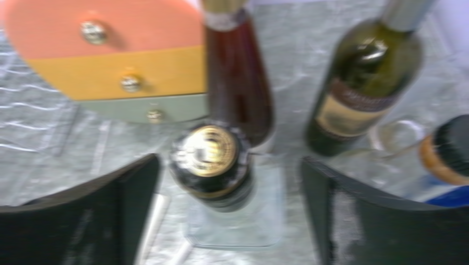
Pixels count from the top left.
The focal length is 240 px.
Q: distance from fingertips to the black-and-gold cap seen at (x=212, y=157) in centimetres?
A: The distance from the fingertips to the black-and-gold cap seen at (x=212, y=157) is 4.7cm.
